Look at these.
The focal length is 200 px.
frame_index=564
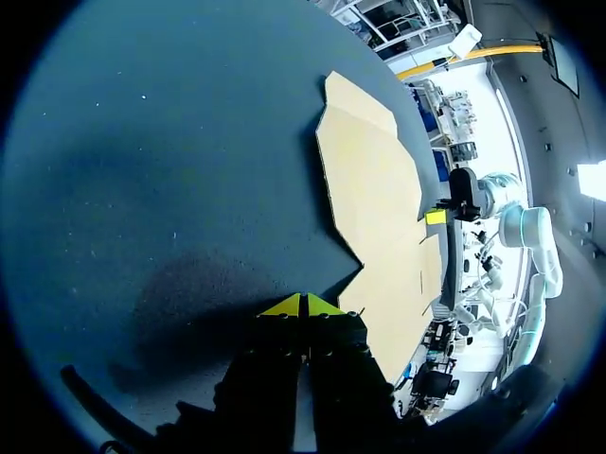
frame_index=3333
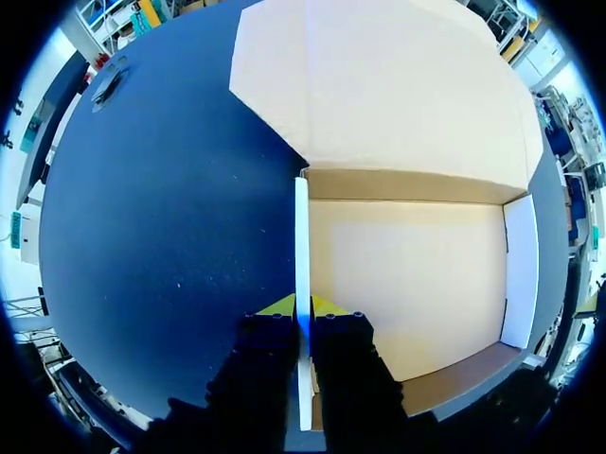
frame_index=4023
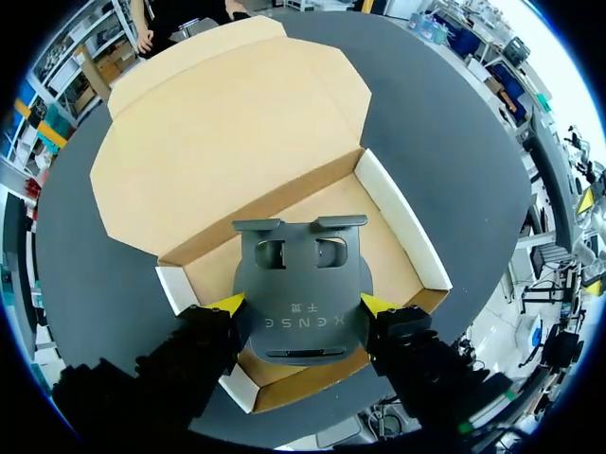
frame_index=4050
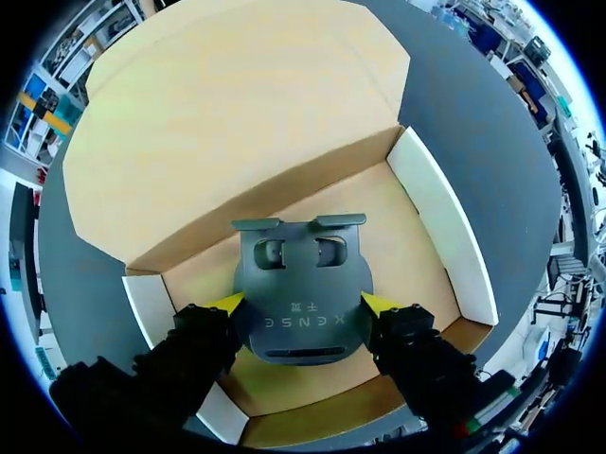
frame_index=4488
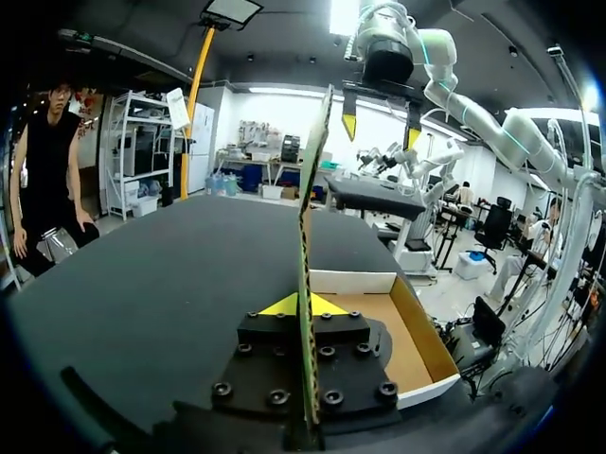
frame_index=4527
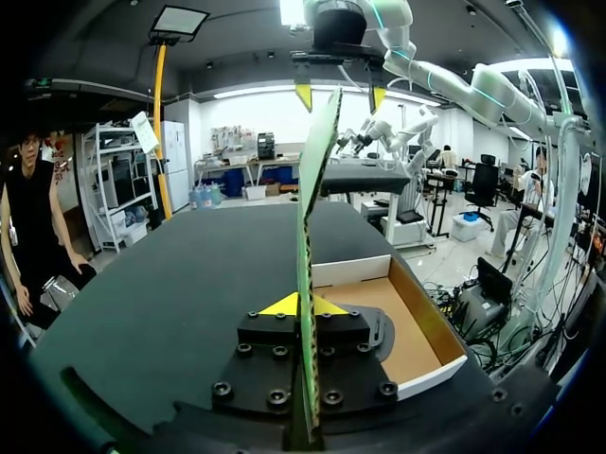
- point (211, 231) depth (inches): 19.8
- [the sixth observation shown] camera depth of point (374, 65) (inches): 8.0
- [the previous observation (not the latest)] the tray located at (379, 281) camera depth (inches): 10.9
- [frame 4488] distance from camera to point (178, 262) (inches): 11.4
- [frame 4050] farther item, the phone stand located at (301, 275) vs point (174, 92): point (174, 92)
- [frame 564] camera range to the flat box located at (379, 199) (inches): 7.4
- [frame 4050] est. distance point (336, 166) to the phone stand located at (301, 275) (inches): 2.4
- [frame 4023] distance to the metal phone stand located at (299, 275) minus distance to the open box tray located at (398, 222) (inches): -2.9
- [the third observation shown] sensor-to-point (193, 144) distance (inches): 4.7
